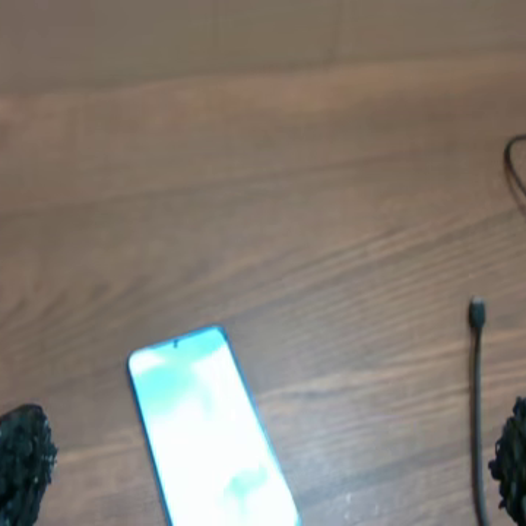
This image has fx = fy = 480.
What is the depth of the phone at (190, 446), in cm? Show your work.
Physical span: about 7.5 cm
Edges: (152, 459), (259, 424)
Apparent span = sqrt((259 - 152)^2 + (459 - 424)^2) = 113 px
Distance = focal length * physical span / apparent span = 480 * 7.5 / 113 = 31.9 cm
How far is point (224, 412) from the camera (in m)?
0.34
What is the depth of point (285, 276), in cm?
41.1
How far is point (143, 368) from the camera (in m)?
0.34
